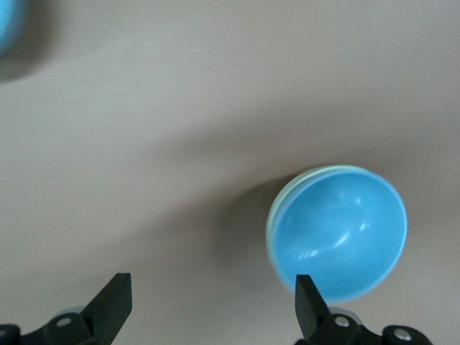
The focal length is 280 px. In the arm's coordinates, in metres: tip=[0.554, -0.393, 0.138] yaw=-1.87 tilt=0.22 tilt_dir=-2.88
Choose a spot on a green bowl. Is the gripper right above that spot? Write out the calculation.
Green bowl: at (281, 195)
Going straight down, the gripper lands at: (206, 193)
Error right in the image ≈ 0.078 m
Error up in the image ≈ 0.005 m
Image right, in the arm's axes = (cos(yaw), sin(yaw)) = (cos(-1.87), sin(-1.87)) = (-0.295, -0.956)
Image up, in the arm's axes = (-sin(yaw), cos(yaw)) = (0.956, -0.295)
Move = error right * image right + error up * image up = 0.078 * (-0.295, -0.956) + 0.005 * (0.956, -0.295) = (-0.018, -0.076) m
New position = tip + move = (0.554, -0.393) + (-0.018, -0.076) = (0.536, -0.469) m
Distance to move = sqrt((-0.018)^2 + (-0.076)^2) = 0.078 m
Lined up (within 0.02 m)? 0.078 >= 0.02, so no
